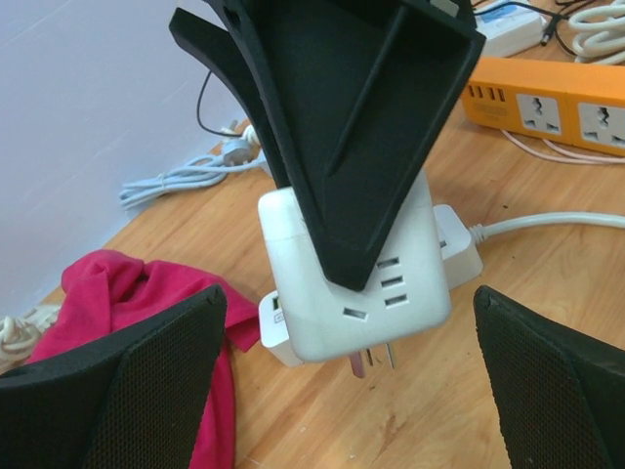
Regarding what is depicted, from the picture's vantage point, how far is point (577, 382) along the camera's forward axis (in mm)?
74

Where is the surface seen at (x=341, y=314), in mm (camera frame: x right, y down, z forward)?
(9, 25, 133)

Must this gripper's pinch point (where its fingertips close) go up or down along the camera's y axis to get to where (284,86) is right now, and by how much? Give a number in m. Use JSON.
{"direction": "up", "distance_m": 0.061}

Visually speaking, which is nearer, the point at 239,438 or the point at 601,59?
the point at 239,438

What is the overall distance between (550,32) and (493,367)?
0.421 m

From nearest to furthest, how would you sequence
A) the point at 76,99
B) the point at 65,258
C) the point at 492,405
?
the point at 492,405
the point at 76,99
the point at 65,258

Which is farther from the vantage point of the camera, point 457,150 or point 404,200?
point 457,150

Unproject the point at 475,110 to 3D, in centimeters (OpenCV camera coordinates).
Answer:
(14.4, -10.9, 36.2)

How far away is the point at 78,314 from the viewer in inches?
12.41

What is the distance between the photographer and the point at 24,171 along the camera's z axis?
55.9 centimetres

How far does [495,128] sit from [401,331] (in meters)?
0.292

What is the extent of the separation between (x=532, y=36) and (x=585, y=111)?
0.180m

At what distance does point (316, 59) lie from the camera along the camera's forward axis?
4.67 inches

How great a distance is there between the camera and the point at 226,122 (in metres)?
0.678

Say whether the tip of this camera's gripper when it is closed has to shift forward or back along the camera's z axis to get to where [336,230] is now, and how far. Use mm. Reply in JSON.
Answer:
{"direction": "back", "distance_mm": 25}

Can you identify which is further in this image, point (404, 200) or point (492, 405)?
point (492, 405)

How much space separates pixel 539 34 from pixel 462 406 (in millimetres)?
376

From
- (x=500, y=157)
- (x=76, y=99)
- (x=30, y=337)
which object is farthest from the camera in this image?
(x=76, y=99)

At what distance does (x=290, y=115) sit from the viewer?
120mm

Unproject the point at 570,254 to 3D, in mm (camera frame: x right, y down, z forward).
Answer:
(162, 13, 250)

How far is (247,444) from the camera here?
0.927ft

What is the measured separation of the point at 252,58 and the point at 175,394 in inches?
3.49

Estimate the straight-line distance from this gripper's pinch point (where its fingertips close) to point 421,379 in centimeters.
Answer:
13.2

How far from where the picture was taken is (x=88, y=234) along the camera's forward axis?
0.623 meters

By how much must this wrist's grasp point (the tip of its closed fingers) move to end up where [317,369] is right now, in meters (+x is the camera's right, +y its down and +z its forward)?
(-0.009, 0.074, 0.143)

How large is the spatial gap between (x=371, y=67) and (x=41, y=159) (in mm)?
573

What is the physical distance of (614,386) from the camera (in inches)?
2.48
